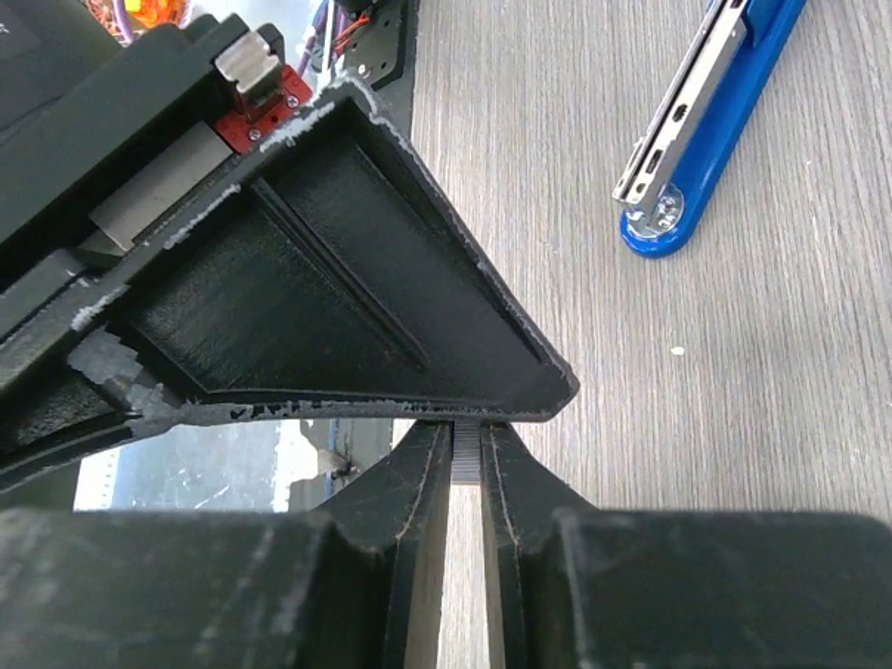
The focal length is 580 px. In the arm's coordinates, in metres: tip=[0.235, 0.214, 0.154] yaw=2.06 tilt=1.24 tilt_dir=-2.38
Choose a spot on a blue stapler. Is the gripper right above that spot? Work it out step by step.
Blue stapler: at (671, 176)
Going straight down, the gripper lands at: (463, 423)
Gap right in the picture ≈ 0.020 m
Gap up in the picture ≈ 0.129 m
Picture right, in the arm's axes = (cos(yaw), sin(yaw)) = (cos(2.06), sin(2.06)) = (-0.470, 0.883)
Picture up, in the arm's axes = (-sin(yaw), cos(yaw)) = (-0.883, -0.470)
Move = gap right · picture right + gap up · picture up = 0.020 · (-0.470, 0.883) + 0.129 · (-0.883, -0.470) = (-0.123, -0.043) m
New position = tip + move = (0.235, 0.214) + (-0.123, -0.043) = (0.112, 0.171) m
Distance to move = √((-0.123)² + (-0.043)²) = 0.130 m
Lined up (within 0.02 m)? 0.130 ≥ 0.02, so no
